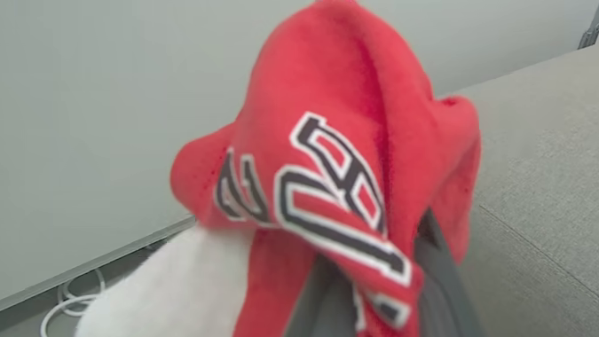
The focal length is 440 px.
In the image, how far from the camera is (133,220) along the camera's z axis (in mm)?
743

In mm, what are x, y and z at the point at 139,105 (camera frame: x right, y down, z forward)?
(-214, -87, 646)

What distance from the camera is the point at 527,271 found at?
38.7cm

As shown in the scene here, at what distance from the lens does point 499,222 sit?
1.375ft

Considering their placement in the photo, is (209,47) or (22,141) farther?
(209,47)

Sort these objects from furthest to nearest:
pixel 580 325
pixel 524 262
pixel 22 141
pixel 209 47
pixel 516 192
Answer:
pixel 209 47 → pixel 22 141 → pixel 516 192 → pixel 524 262 → pixel 580 325

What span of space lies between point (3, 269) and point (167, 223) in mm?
217

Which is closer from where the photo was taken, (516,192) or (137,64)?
(516,192)

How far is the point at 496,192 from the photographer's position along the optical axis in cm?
43.5

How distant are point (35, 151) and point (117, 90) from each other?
4.73 inches

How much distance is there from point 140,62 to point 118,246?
30.9cm

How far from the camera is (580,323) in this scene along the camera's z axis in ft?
1.137

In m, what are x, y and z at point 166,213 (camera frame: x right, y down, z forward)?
(-0.212, 0.073, 0.771)

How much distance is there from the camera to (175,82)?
0.654 meters

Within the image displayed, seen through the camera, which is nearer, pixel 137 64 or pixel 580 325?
pixel 580 325

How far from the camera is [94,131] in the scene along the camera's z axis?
0.632 meters

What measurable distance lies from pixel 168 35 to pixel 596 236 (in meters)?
0.569

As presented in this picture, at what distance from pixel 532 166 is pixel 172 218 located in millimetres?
580

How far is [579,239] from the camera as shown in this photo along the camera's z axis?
37.2 cm

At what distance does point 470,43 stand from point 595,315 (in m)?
0.785

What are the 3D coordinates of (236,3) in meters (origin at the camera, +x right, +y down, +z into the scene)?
(-0.087, -0.234, 0.635)

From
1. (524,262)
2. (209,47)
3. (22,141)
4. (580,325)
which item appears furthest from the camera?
(209,47)

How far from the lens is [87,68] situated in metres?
0.584
